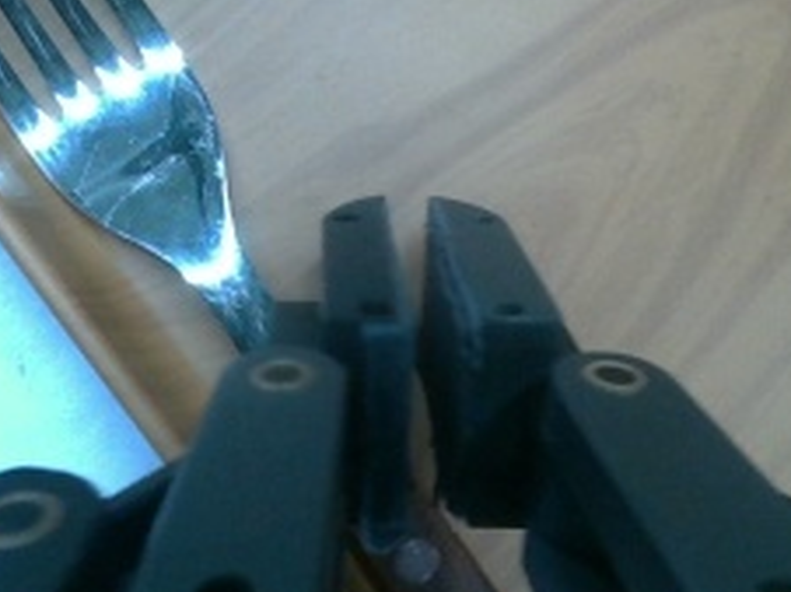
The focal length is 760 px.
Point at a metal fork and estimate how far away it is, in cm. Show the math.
Pixel: (124, 148)
Edges: (32, 153), (179, 58)
Apparent span = √((179 - 32)² + (153 - 58)²) = 175 px
Real span ≈ 2.4 cm
Distance from the camera = focal length × real span / apparent span = 760 × 2.4 / 175 = 10.4 cm
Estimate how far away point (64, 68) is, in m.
0.102
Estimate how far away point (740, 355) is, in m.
0.116
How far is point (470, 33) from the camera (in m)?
0.109
